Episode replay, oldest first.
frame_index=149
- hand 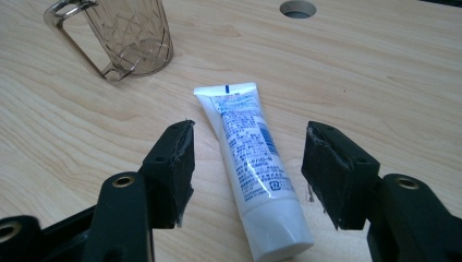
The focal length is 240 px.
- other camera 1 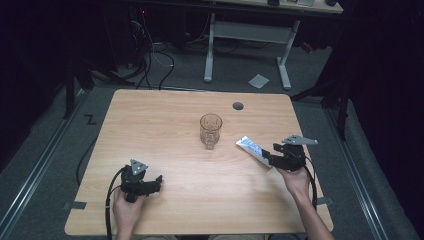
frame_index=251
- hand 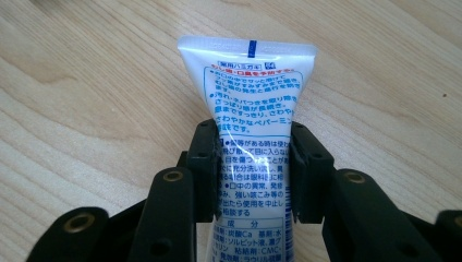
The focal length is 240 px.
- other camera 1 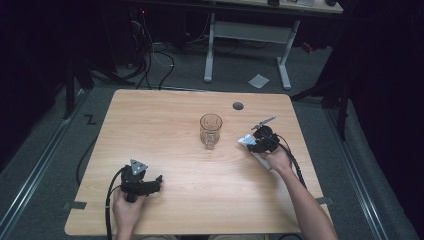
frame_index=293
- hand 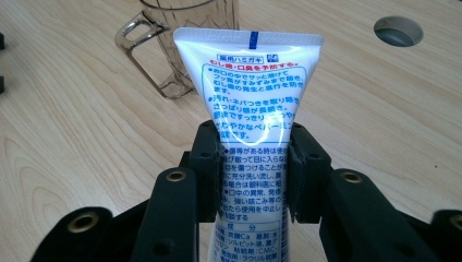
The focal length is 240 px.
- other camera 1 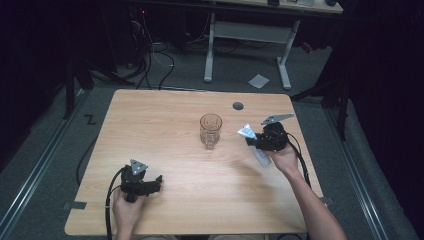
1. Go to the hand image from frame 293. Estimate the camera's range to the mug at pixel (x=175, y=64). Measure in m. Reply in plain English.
That's 0.209 m.
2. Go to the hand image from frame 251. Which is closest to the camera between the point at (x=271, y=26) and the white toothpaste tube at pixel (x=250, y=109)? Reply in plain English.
Pretty sure it's the white toothpaste tube at pixel (x=250, y=109).
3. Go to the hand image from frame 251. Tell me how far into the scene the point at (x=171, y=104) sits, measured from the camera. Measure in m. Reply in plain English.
The camera is 0.127 m from the point at (x=171, y=104).
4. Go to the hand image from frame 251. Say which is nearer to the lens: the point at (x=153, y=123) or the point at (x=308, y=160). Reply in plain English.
Going with the point at (x=308, y=160).
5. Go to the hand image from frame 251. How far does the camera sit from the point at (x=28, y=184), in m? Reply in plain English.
Estimated at 0.118 m.
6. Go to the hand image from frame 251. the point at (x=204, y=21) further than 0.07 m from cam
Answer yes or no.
Yes.
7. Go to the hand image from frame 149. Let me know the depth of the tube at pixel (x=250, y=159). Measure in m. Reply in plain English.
Looks like 0.157 m.
